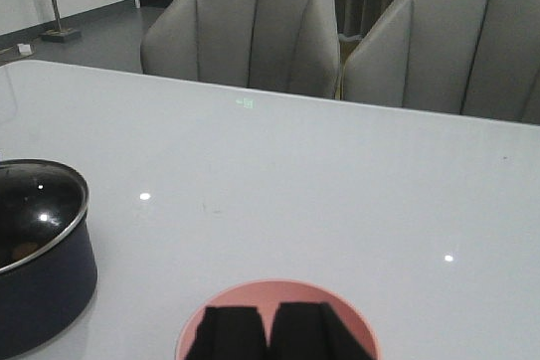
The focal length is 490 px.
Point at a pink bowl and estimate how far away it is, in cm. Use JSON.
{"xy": [265, 294], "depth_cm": 37.9}
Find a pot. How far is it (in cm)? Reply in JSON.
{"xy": [19, 265], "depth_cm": 35.0}
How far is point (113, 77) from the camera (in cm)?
99.0
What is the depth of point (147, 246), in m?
0.515
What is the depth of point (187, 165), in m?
0.667
